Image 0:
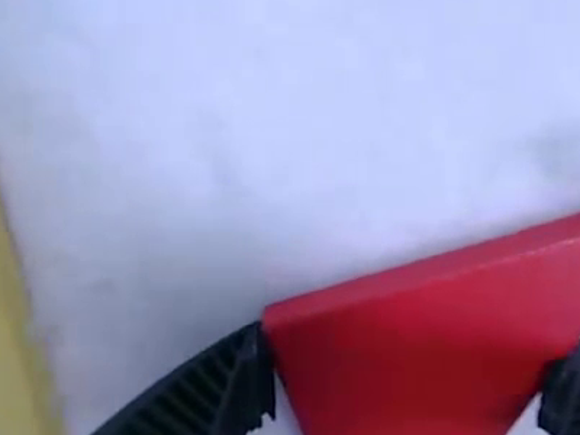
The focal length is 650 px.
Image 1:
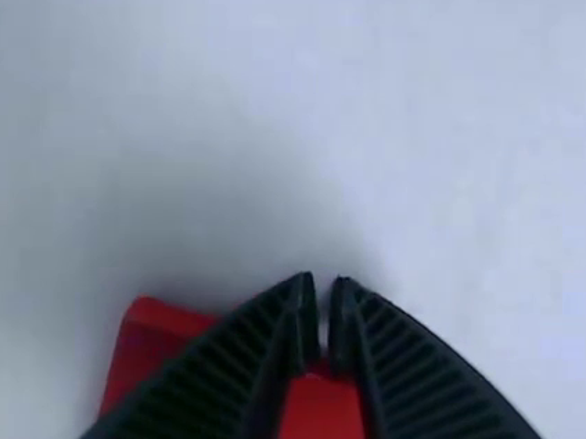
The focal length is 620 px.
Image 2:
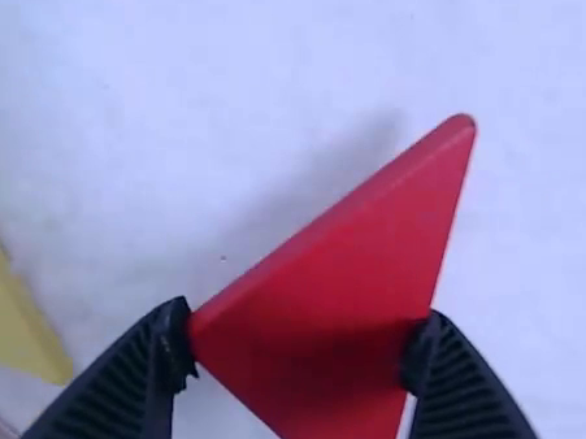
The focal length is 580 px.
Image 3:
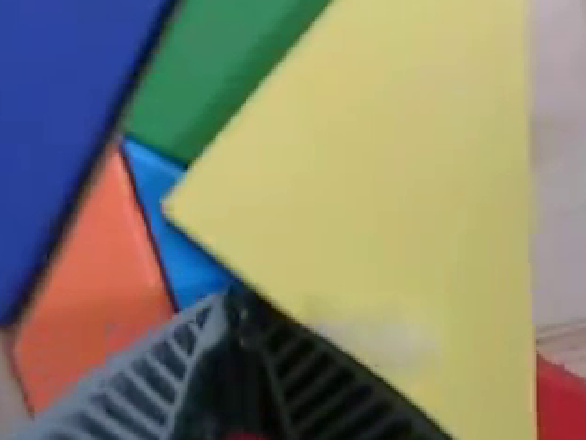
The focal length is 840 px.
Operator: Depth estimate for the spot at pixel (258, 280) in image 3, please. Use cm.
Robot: 12.7
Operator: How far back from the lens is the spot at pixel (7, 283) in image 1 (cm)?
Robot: 13.9
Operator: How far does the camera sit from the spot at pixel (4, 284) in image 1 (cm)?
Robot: 13.9
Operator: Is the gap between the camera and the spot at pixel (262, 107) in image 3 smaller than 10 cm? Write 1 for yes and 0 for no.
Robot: 0
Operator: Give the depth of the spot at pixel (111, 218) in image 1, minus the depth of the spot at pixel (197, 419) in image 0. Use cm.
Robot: 3.3
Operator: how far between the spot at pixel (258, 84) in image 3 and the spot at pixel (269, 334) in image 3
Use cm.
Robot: 3.7
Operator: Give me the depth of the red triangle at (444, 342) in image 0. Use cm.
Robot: 11.2
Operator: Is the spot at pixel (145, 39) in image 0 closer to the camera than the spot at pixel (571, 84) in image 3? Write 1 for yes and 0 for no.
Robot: 1
